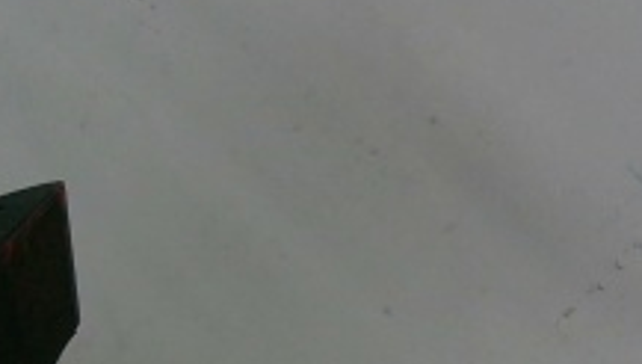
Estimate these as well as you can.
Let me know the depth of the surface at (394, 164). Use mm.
Roughly 190 mm from the viewpoint.
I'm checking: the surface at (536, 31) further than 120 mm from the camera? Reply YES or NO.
YES
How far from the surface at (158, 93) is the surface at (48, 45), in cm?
About 3.9 cm, straight-line.
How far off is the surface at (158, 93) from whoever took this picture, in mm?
It's roughly 198 mm from the lens.
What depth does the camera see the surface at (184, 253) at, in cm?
Approximately 20.7 cm.
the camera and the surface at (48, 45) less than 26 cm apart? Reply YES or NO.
YES
